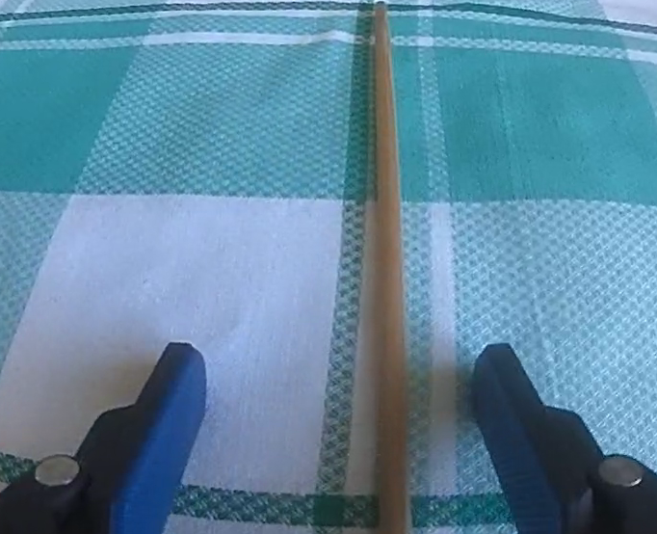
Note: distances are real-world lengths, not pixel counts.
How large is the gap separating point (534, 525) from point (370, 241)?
8.3 cm

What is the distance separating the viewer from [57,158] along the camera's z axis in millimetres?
164

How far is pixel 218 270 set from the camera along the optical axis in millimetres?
142

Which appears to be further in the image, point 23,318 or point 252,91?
point 252,91

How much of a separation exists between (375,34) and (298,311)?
0.112 metres

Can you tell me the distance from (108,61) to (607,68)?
179 mm

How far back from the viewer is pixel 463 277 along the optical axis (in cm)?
14.1

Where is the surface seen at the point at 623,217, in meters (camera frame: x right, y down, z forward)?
(0.081, -0.012, 0.148)

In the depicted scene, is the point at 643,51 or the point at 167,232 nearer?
the point at 167,232

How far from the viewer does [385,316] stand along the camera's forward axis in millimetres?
135

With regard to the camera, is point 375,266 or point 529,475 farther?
point 375,266

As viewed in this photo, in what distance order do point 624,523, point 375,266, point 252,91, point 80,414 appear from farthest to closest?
point 252,91
point 375,266
point 80,414
point 624,523

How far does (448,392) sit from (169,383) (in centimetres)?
5.8

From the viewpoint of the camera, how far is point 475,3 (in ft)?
0.682

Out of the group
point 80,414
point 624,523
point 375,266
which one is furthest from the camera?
point 375,266

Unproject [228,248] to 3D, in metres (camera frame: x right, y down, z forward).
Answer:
(-0.025, -0.004, 0.146)

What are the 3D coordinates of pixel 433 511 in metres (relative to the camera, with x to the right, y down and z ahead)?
(0.020, 0.049, 0.110)

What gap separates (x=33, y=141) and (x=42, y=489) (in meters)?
0.131

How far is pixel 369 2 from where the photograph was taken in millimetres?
209

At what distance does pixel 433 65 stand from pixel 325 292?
9.4 centimetres

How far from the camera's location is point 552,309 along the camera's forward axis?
13.4cm

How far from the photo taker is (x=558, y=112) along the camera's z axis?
0.564 feet

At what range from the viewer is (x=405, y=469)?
4.52 inches
